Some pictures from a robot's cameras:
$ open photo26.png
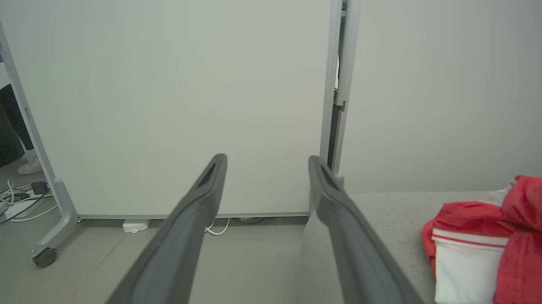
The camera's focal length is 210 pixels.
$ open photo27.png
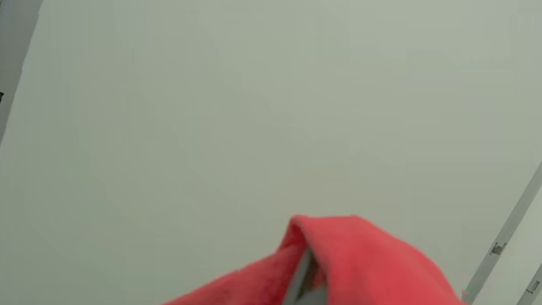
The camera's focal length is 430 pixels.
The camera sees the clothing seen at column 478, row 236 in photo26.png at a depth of 23.1 centimeters.
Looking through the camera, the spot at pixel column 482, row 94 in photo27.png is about 81.0 centimeters away.
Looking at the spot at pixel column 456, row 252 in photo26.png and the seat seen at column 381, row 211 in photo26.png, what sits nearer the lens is the spot at pixel column 456, row 252 in photo26.png.
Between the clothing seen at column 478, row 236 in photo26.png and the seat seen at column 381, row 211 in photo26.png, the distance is 15.0 centimeters.
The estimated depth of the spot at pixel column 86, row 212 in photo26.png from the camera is 79.5 centimeters.
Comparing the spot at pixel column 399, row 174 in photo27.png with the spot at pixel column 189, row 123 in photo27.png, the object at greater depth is the spot at pixel column 399, row 174 in photo27.png.
